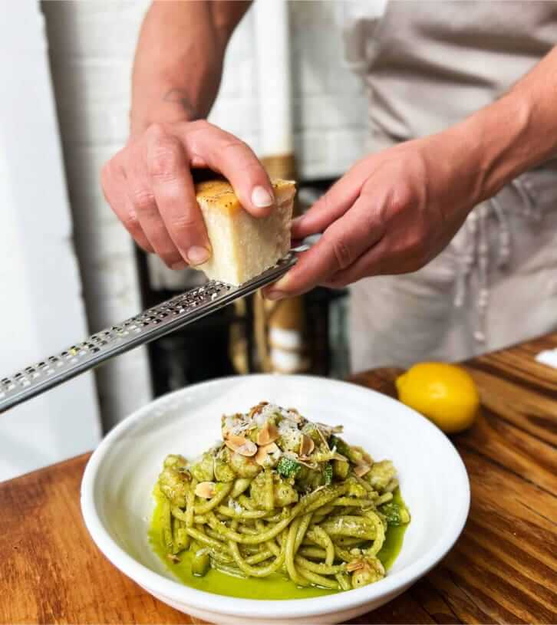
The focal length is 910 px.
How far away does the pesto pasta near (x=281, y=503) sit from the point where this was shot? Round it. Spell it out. Fifty-nine centimetres
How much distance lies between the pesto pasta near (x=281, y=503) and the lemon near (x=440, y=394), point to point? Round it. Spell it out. Nineteen centimetres
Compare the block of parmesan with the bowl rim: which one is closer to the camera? The bowl rim
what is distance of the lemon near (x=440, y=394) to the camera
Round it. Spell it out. Seventy-two centimetres
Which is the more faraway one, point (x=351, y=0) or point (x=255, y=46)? Point (x=255, y=46)
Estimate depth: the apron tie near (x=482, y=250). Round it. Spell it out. Ninety-eight centimetres
